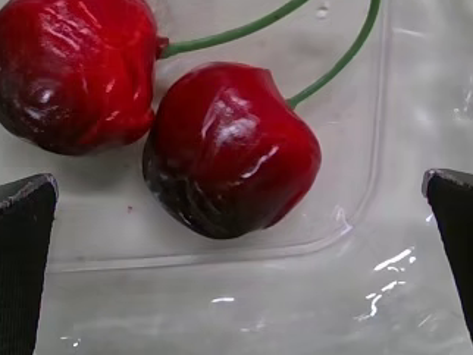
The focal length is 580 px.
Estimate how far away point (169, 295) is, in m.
0.129
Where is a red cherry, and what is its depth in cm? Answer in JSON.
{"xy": [231, 159], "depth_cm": 10.5}
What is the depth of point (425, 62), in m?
0.135
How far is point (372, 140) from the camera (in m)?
0.134
